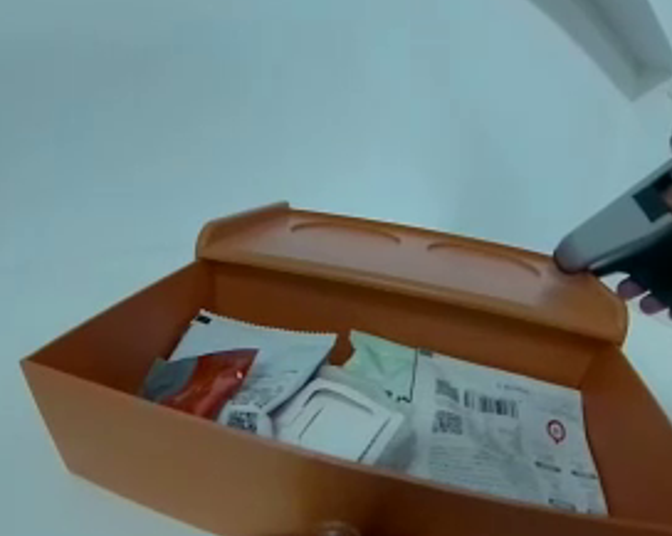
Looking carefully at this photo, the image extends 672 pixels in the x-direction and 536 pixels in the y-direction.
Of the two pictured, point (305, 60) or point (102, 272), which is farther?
point (305, 60)

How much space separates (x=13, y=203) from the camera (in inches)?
13.68

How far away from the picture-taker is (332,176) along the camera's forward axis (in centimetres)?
58.9

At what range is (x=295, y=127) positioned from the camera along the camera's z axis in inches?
20.74

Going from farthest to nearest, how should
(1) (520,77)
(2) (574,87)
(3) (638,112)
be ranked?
1. (3) (638,112)
2. (2) (574,87)
3. (1) (520,77)

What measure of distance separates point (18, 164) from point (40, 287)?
0.467 feet

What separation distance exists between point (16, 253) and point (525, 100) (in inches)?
37.20

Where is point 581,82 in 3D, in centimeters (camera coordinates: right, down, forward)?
(63.8, -52.6, 89.8)

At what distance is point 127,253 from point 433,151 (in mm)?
533

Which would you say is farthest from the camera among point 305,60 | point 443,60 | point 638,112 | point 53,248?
point 638,112

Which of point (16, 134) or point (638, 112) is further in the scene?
point (638, 112)

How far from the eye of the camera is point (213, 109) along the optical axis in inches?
17.96

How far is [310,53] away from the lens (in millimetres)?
499

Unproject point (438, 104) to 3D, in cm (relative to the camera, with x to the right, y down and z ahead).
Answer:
(17.6, -29.1, 65.3)

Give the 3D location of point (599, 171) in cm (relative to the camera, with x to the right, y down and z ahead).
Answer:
(85.1, -35.8, 111.7)

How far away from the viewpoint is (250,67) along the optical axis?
46.3 cm

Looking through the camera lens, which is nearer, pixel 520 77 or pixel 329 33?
pixel 329 33

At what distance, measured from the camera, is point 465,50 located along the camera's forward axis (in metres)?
0.65

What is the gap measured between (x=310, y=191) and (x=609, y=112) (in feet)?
3.51

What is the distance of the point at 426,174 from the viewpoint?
2.281 ft

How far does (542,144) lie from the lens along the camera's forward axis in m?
0.88

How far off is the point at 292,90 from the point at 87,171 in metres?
0.28

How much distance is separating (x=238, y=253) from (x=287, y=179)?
1.176ft
